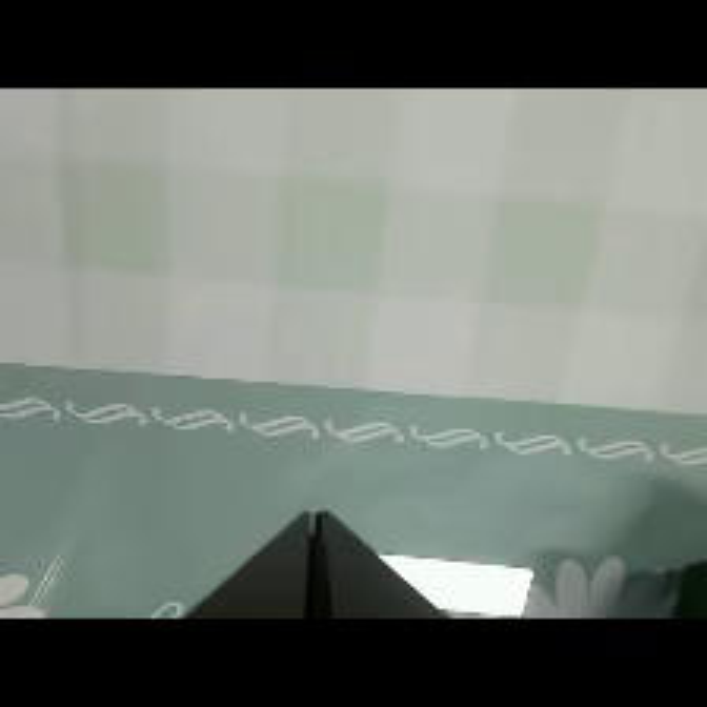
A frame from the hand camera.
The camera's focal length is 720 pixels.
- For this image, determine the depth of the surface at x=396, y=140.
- 27.7 cm.
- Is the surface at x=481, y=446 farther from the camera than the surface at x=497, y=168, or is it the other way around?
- The surface at x=481, y=446.
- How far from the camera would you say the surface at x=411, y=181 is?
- 28.3 cm.
